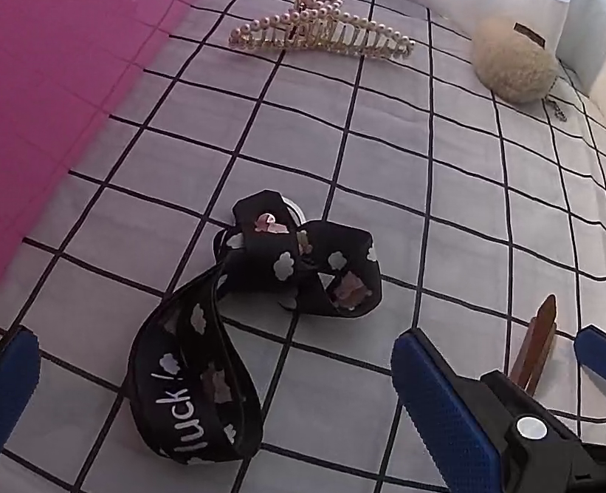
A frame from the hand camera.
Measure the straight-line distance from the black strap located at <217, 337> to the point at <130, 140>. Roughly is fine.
4in.
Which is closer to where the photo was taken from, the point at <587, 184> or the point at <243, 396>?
The point at <243, 396>.
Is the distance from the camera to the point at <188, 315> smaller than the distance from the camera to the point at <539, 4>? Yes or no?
Yes.
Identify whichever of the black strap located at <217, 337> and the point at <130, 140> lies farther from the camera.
The point at <130, 140>.
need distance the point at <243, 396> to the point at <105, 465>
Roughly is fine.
2in.
